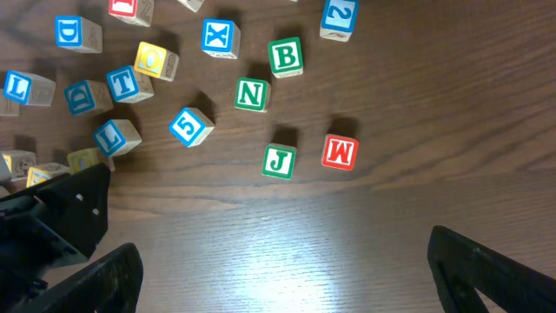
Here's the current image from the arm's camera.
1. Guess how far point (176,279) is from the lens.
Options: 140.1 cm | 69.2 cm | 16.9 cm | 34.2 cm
34.2 cm
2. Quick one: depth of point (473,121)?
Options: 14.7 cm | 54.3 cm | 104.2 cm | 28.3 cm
28.3 cm
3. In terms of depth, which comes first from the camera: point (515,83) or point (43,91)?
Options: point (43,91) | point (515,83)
point (515,83)
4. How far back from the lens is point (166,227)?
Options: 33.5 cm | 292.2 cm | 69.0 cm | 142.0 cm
33.5 cm
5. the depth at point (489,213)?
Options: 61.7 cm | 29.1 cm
29.1 cm
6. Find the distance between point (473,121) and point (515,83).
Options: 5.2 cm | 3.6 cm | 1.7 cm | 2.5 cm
5.2 cm
